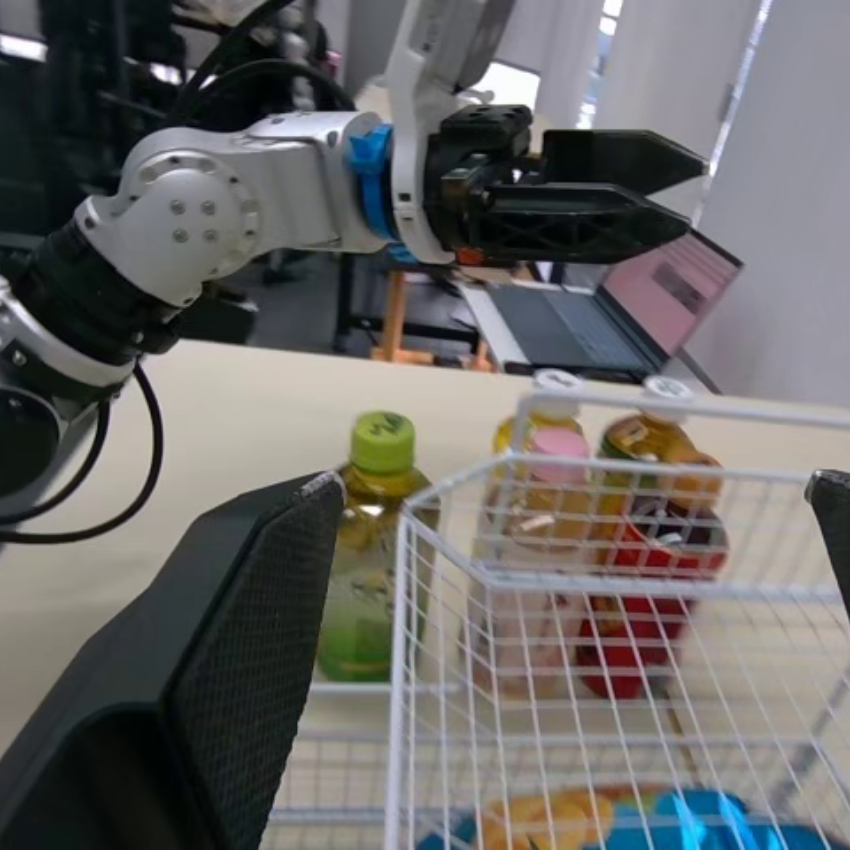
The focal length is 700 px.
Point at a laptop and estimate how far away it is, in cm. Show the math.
Position in the image: (618, 332)
Edges: (519, 347), (725, 289)
Size in the image = √((725 - 519)² + (347 - 289)²) = 214 px
True size ≈ 33.3 cm
Distance from the camera = focal length · true size / size in the image = 700 · 33.3 / 214 = 108.9 cm
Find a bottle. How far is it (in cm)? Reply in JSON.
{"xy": [381, 477], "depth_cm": 31.8}
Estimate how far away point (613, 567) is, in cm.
33.5
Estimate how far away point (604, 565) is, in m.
0.342
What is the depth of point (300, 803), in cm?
31.0
